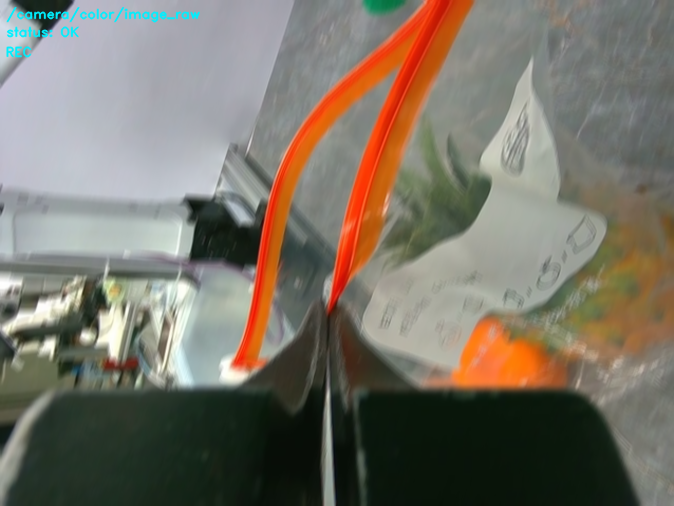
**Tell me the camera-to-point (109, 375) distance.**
426.1 cm

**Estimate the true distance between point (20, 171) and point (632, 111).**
82.5 cm

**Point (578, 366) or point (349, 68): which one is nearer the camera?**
point (578, 366)

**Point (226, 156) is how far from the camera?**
83.5 cm

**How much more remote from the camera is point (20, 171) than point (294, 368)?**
58.6 cm

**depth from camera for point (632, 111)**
27.5 cm

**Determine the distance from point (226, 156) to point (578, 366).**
73.1 cm

